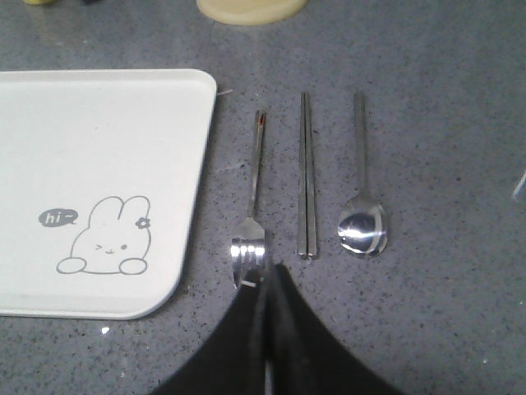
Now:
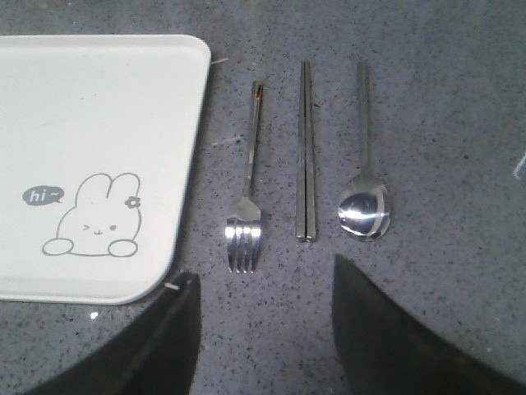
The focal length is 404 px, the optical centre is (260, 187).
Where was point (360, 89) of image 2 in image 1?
[357, 117]
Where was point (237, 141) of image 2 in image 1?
[242, 166]
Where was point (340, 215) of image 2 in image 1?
[340, 234]
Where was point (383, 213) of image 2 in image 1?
[381, 232]
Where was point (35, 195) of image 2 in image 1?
[51, 217]
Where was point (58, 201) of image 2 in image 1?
[72, 222]
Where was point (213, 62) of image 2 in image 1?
[219, 93]
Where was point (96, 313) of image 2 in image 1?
[107, 328]
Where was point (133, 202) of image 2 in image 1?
[143, 223]
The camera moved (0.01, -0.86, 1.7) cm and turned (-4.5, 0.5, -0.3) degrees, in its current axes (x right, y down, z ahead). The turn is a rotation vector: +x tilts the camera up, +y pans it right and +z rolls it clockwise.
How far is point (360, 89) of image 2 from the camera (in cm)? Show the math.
Same point in image 1: (357, 117)
Lens distortion: small
Corrected for the turn = (357, 117) rotated by (4.5, -0.5, 0.3) degrees = (355, 84)
Shift in x = 355 - 360 = -5 px, too small to triangulate
Depth by eye: about 35.8 cm
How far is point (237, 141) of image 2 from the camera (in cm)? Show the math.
Same point in image 1: (242, 166)
Lens distortion: small
Corrected for the turn = (242, 166) rotated by (4.5, -0.5, 0.3) degrees = (239, 134)
Shift in y = 134 - 141 = -7 px, too small to triangulate
Depth by eye: about 33.4 cm
